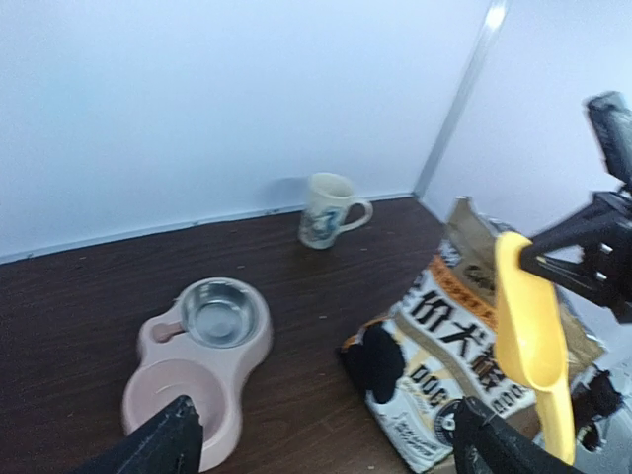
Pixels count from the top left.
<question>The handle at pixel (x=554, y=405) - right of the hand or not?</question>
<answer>Yes.</answer>
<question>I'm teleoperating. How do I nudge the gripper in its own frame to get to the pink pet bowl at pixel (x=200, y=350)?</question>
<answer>Left by 16.9 centimetres, down by 20.7 centimetres, forward by 25.1 centimetres.</answer>
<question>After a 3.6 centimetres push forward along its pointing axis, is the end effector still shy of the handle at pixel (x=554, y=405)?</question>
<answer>Yes.</answer>
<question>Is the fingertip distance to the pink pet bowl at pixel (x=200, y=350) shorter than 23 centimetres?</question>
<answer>No.</answer>
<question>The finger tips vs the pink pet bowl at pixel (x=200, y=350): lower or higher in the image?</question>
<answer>Lower.</answer>
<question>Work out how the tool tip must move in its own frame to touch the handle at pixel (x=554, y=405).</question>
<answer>Right by 17.7 centimetres, down by 10.7 centimetres, forward by 6.7 centimetres.</answer>
